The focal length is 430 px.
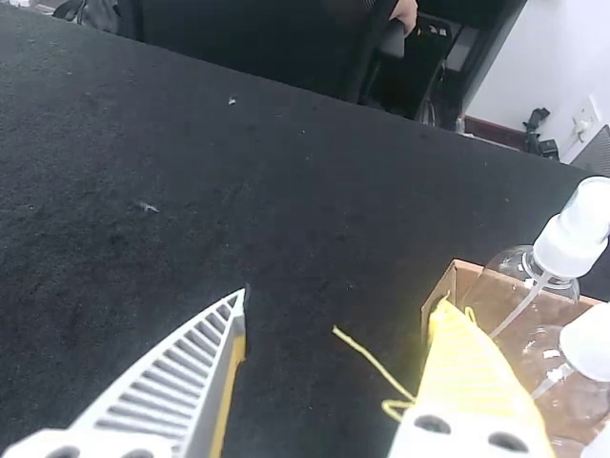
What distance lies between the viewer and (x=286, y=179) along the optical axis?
337mm

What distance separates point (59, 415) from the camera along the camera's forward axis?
0.208 metres

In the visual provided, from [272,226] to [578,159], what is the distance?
65.26 inches

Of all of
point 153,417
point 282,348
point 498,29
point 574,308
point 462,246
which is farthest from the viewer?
point 498,29

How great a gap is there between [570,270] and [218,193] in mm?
221

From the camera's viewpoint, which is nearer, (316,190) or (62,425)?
(62,425)

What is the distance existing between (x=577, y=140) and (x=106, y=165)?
5.910 ft

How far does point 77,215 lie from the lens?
0.283m

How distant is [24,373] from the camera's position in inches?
8.55

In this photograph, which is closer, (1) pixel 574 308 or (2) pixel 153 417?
(2) pixel 153 417

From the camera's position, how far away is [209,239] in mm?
288

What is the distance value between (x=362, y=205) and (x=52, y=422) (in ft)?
0.775

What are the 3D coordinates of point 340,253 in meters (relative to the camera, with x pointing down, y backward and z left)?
(0.021, -0.300, -0.032)

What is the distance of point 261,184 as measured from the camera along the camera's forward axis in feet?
1.080

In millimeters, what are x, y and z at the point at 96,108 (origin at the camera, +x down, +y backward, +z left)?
(-93, -354, 160)

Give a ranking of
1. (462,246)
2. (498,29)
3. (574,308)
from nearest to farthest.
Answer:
(574,308) < (462,246) < (498,29)

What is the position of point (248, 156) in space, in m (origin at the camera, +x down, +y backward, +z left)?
(-0.053, -0.347, 0.037)

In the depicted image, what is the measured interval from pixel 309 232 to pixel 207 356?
0.221m

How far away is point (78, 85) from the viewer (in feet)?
1.216

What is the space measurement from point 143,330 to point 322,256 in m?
0.122

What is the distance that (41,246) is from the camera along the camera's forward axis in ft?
0.867

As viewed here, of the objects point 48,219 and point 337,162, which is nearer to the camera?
point 48,219

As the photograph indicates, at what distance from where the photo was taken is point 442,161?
1.265 feet
